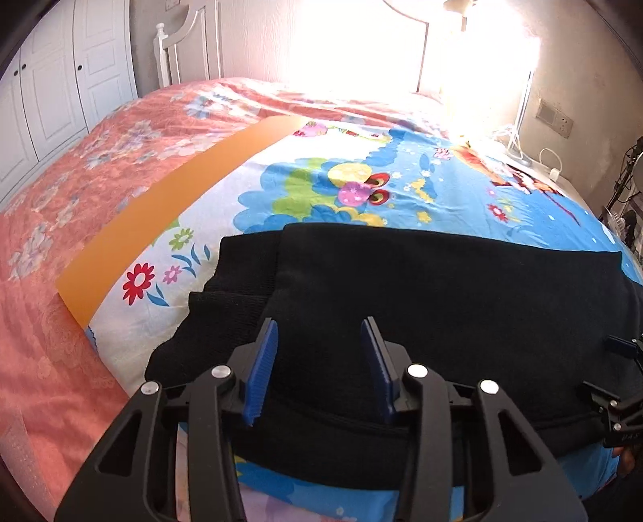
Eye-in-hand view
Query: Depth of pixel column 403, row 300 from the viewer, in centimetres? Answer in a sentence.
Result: Pixel column 403, row 300 has a depth from the camera of 16.0 centimetres.
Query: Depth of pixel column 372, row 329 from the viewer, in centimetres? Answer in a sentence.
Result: Pixel column 372, row 329 has a depth from the camera of 10.4 centimetres.
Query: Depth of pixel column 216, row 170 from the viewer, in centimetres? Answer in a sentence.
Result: Pixel column 216, row 170 has a depth from the camera of 32.4 centimetres.
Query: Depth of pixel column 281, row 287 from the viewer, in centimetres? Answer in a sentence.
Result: Pixel column 281, row 287 has a depth from the camera of 15.4 centimetres.
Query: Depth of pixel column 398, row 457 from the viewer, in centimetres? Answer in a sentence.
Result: Pixel column 398, row 457 has a depth from the camera of 9.7 centimetres.
